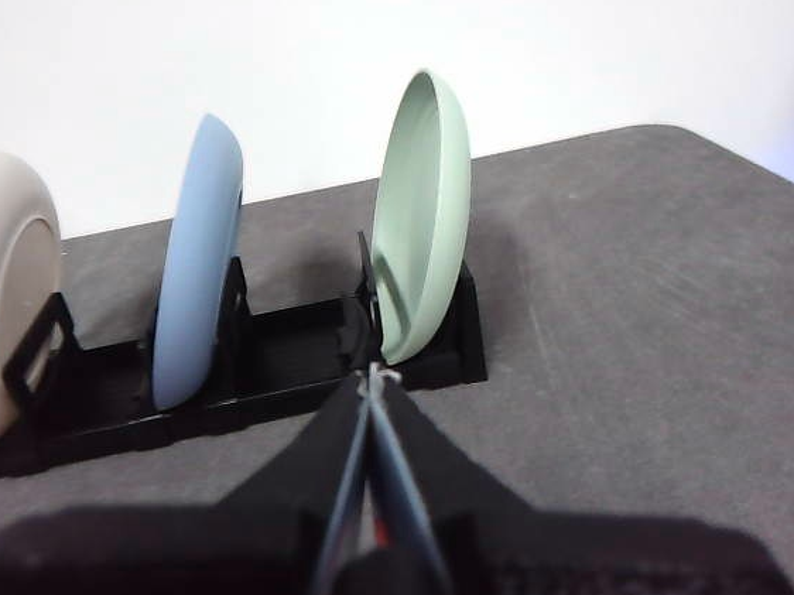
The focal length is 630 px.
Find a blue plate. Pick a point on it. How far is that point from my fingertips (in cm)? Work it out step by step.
Where the fingertips would meet: pixel (376, 386), depth ≈ 13.4 cm
Blue plate: pixel (204, 226), depth ≈ 34.6 cm
Forward = object depth - fingertip depth = 34.6 - 13.4 = 21.2 cm
Right of the fingertips ≈ -9.4 cm
Down from the fingertips ≈ -4.6 cm
Straight-line distance = √(forward² + right² + down²) = √(21.2² + (-9.4)² + (-4.6)²) = 23.6 cm
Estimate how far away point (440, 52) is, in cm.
73.6
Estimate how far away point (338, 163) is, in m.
0.783
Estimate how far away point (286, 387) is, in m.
0.428
